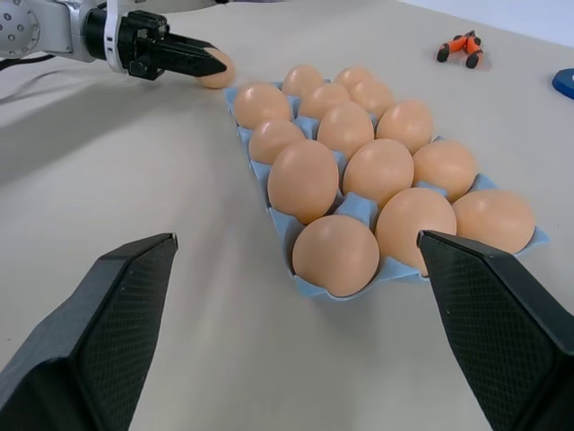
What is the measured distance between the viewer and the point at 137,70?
34.5cm

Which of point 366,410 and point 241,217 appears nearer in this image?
point 366,410

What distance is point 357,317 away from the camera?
0.183 meters

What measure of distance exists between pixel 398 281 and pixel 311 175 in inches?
3.08

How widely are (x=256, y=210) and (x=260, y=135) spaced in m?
0.051

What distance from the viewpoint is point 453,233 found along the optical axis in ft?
0.595

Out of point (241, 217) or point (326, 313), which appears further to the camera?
point (241, 217)

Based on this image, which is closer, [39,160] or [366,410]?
[366,410]

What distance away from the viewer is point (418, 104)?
260 millimetres

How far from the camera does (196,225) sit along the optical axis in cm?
22.9

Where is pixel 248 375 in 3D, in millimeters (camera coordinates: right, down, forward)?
(-15, 72, 158)

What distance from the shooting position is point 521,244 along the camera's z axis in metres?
0.187

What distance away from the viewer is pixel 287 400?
15.1cm

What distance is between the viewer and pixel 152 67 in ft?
1.148

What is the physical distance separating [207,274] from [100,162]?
0.151 meters

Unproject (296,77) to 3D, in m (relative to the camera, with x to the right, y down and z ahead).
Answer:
(0.012, -0.122, 0.313)

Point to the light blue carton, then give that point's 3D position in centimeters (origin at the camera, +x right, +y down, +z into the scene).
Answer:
[358, 208], at (4.2, -0.4, 19.7)

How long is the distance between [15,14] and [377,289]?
14.18 inches
